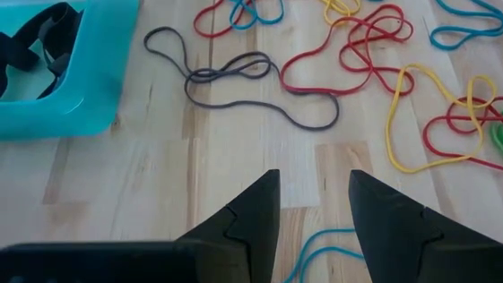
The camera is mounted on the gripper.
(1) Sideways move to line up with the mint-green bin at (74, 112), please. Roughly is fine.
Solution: left: 17 cm
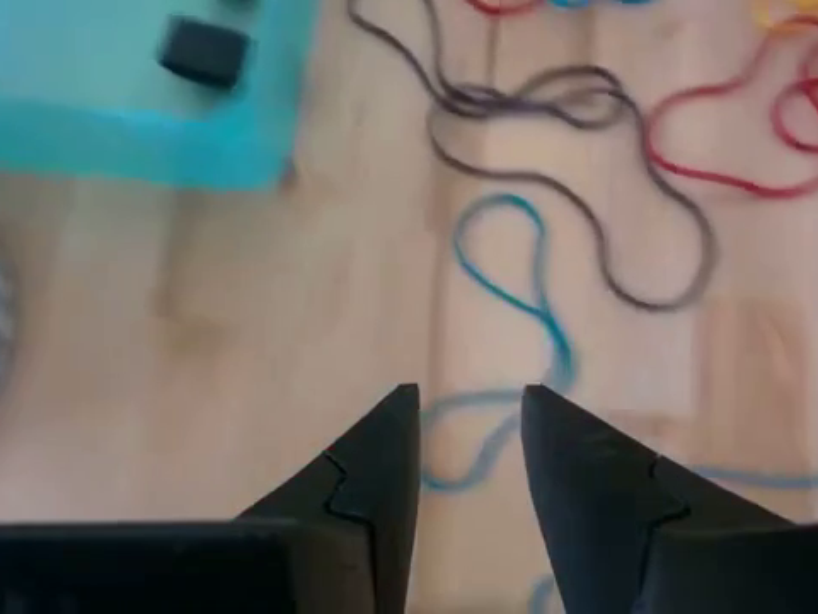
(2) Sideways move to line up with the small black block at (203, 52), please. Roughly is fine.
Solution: left: 10 cm
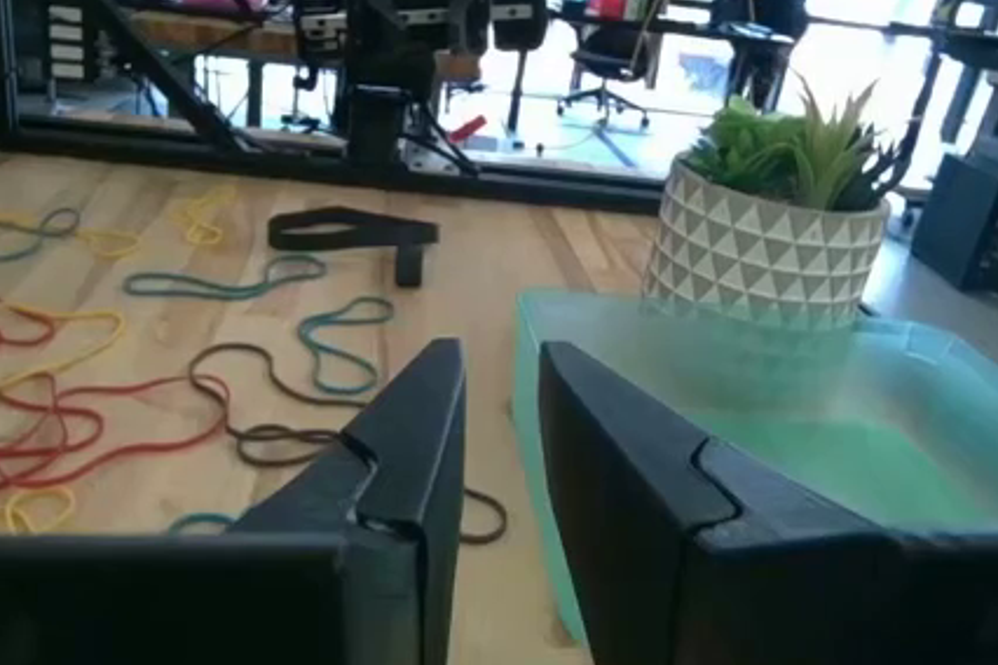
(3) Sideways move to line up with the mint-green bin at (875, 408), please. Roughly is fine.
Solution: right: 24 cm
